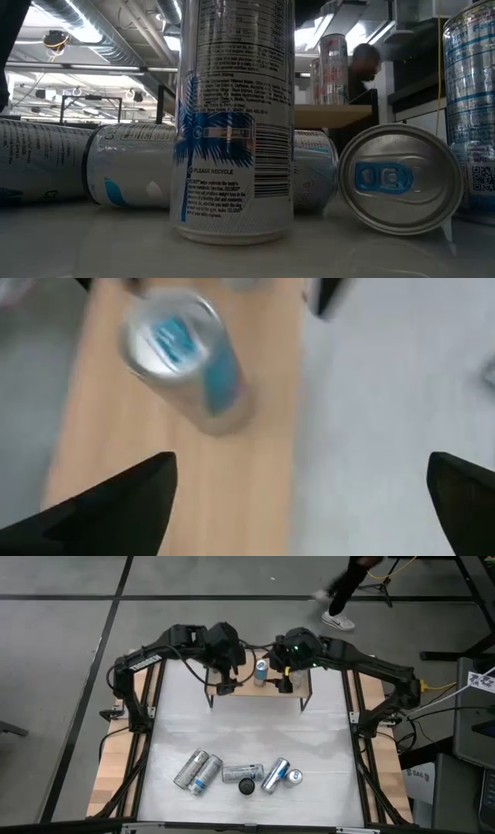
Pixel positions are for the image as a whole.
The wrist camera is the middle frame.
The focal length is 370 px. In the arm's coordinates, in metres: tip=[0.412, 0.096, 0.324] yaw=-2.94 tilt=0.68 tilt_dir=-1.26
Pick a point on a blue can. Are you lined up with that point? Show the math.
Blue can: pixel (185, 360)
Spot straight below the gripper: (301, 513)
Gap right in the image ≈ -0.054 m
Gap up in the image ≈ 0.061 m
Image right, in the arm's axes = (cos(yaw), sin(yaw)) = (cos(-2.94), sin(-2.94)) = (-0.980, -0.200)
Image up, in the arm's axes = (-sin(yaw), cos(yaw)) = (0.200, -0.980)
Move = gap right × image right + gap up × image up = -0.054 × (-0.980, -0.200) + 0.061 × (0.200, -0.980) = (0.065, -0.049) m
New position = tip + move = (0.412, 0.096) + (0.065, -0.049) = (0.477, 0.047) m
Distance to move = √(0.065² + (-0.049)²) = 0.081 m
Lined up (within 0.02 m)? 0.081 ≥ 0.02, so no
